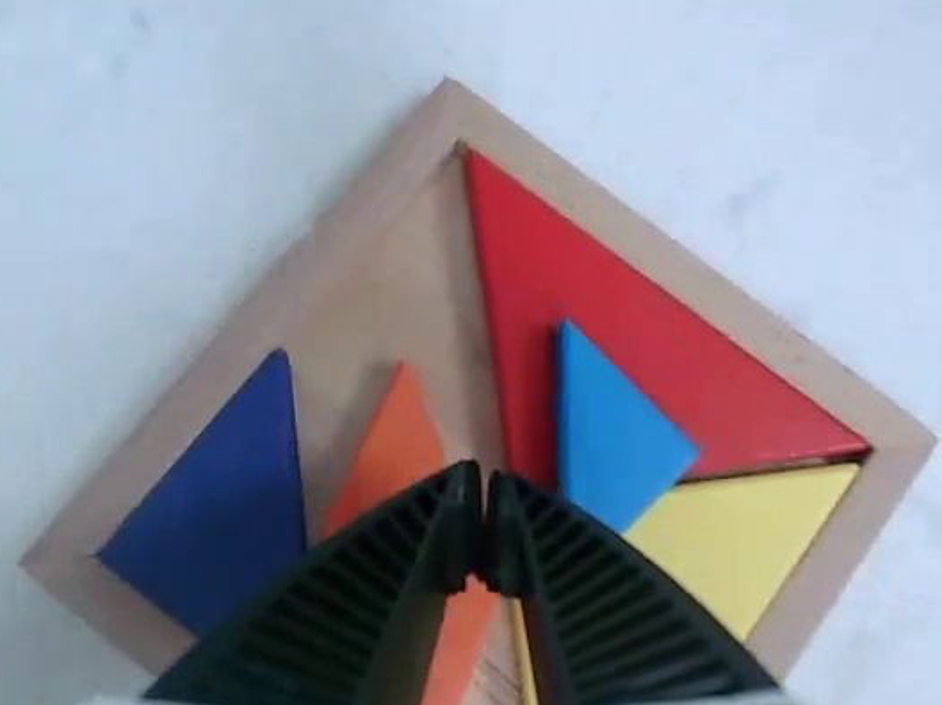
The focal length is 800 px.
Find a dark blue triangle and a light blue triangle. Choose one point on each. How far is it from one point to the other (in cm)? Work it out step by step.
Dark blue triangle: pixel (216, 499), depth ≈ 14.2 cm
Light blue triangle: pixel (608, 437), depth ≈ 14.5 cm
Offset across the image ≈ 7.0 cm
Depth offset = 14.5 - 14.2 = 0.3 cm
Total distance = √(offset across the image² + depth offset²) = √(7.0² + 0.3²) = 7.0 cm
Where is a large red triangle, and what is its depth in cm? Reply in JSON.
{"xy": [643, 321], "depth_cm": 15.4}
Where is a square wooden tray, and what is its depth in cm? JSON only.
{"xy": [251, 305], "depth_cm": 15.0}
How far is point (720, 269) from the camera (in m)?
0.165
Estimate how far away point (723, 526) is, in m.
0.149
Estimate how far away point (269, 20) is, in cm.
16.3
